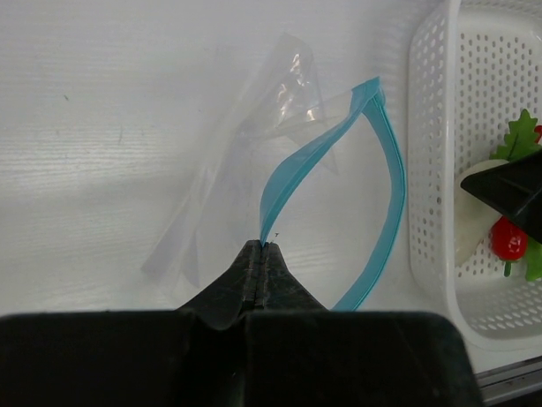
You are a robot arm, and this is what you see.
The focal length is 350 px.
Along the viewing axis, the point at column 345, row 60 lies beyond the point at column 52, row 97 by 6.1 cm.
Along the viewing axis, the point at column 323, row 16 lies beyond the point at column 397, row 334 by 29.4 cm.
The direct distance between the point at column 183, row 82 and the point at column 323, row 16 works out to 14.7 cm.
